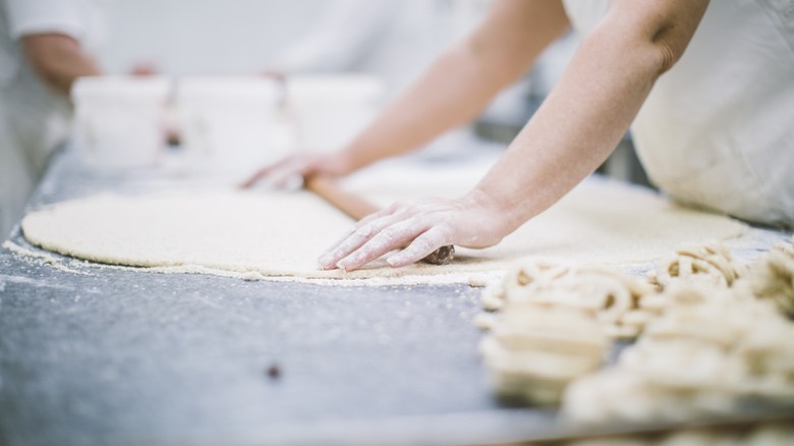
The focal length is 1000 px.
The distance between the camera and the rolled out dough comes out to 103.4 cm.
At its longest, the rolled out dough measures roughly 71.6 cm.
